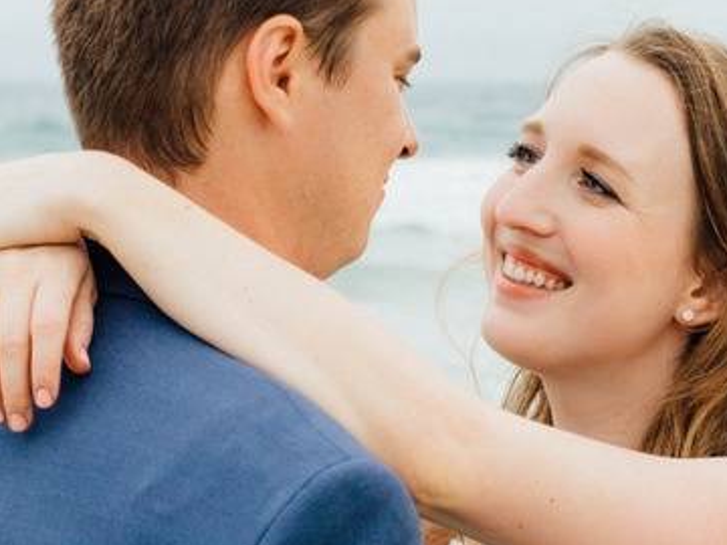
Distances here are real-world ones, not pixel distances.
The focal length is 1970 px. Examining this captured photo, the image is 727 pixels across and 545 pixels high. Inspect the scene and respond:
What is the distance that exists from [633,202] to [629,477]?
82 cm

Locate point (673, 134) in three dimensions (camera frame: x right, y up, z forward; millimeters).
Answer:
(484, 217, 3059)

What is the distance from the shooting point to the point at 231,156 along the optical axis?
2244 millimetres

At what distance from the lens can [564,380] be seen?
126 inches

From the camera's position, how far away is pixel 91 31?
2.21 meters

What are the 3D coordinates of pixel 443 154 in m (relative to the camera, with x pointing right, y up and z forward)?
(1.45, 2.15, 35.86)

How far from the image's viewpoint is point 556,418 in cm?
332

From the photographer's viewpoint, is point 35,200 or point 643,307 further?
point 643,307

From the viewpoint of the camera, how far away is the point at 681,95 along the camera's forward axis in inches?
121

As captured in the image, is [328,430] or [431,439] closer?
[328,430]

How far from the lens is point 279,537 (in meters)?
1.71

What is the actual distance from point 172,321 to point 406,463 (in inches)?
12.2

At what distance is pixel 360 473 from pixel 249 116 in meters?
0.60

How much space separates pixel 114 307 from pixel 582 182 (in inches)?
47.8

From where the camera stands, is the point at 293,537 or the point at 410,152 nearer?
the point at 293,537

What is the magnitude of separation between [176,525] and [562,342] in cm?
140

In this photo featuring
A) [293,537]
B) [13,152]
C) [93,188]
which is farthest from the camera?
[13,152]

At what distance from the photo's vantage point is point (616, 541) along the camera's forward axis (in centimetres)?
230

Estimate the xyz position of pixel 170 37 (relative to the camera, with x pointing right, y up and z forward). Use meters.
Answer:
(-0.21, 0.25, 2.16)

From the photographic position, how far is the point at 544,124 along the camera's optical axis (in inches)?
124

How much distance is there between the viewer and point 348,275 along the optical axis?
21.0 meters

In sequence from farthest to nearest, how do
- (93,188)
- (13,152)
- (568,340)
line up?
(13,152) → (568,340) → (93,188)

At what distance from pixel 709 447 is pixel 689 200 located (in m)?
0.40
